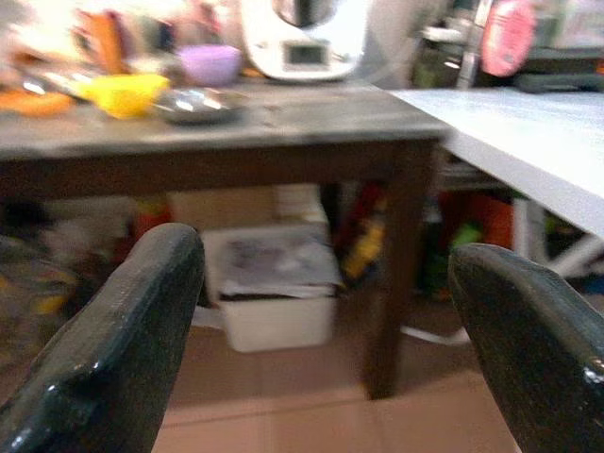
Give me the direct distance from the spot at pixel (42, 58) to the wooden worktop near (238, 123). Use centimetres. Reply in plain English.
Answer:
Best guess: 52.2 centimetres.
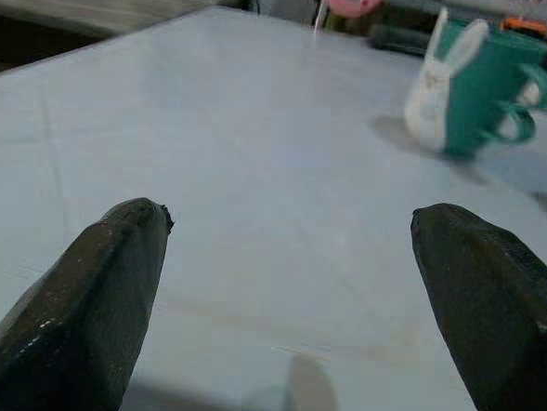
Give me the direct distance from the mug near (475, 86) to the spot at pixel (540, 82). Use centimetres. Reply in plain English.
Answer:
Best guess: 3.4 centimetres.
